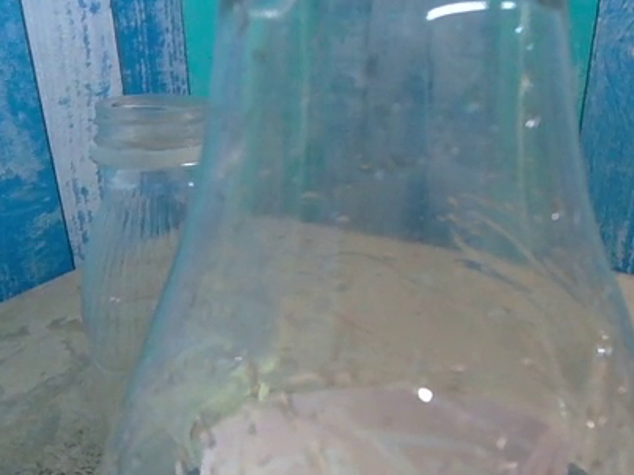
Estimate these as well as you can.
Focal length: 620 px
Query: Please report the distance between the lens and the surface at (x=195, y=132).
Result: 193 mm
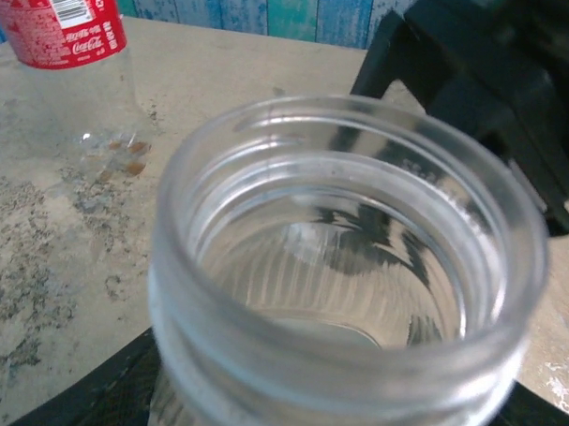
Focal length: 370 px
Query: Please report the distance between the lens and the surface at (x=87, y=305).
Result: 242 mm
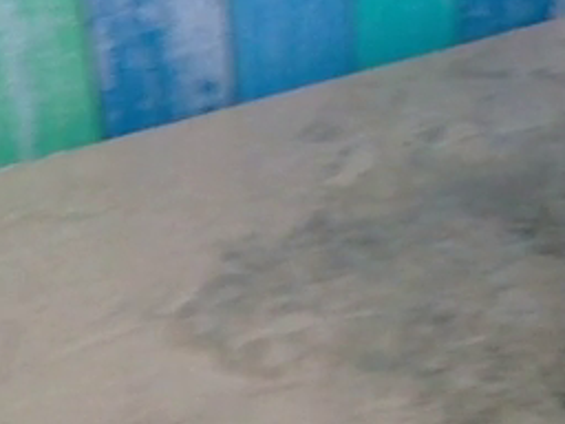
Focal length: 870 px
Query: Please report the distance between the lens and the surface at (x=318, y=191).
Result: 477 mm
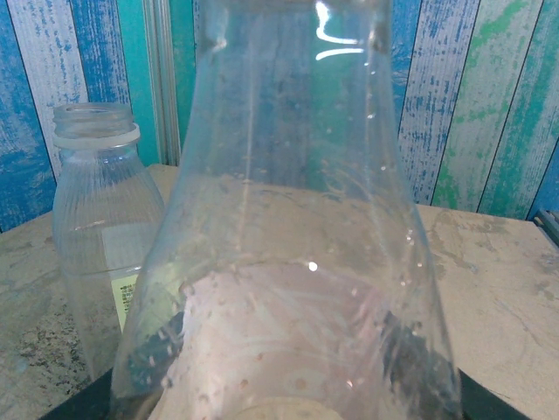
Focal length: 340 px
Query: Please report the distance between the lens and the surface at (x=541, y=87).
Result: 517 mm
